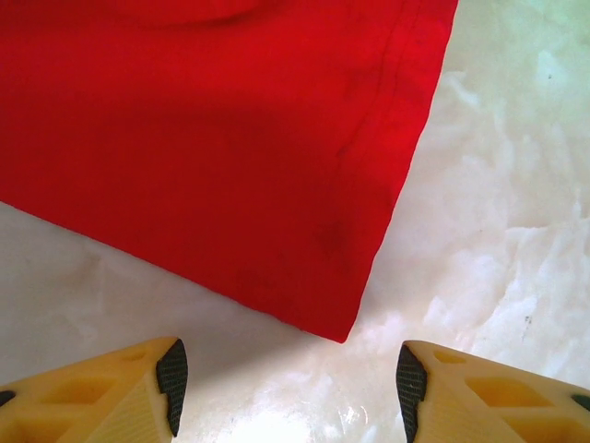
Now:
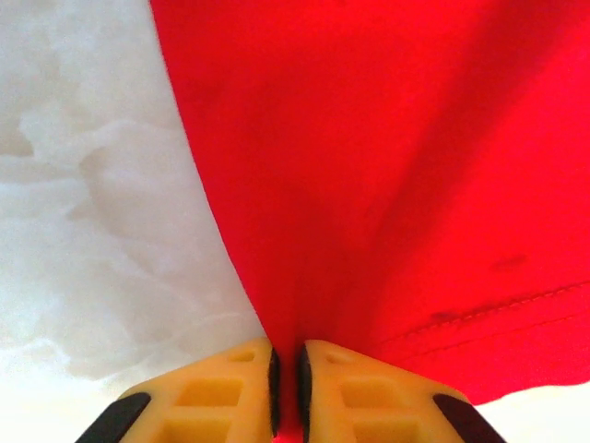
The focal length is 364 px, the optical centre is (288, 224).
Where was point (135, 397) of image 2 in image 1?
on the gripper
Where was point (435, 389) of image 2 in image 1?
on the gripper
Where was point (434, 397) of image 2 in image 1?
on the gripper
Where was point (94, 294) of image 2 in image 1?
out of view
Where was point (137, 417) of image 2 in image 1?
on the gripper
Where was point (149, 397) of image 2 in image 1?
on the gripper
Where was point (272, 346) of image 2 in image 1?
on the gripper
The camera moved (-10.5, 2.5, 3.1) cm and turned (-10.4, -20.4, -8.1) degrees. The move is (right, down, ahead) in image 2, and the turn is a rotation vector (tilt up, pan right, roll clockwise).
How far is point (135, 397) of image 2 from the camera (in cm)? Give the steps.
Same point in image 1: it moves with the camera, so can't triangulate
Depth ≈ 6.3 cm
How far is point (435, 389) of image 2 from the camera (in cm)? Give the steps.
Same point in image 1: it moves with the camera, so can't triangulate
Depth ≈ 6.6 cm
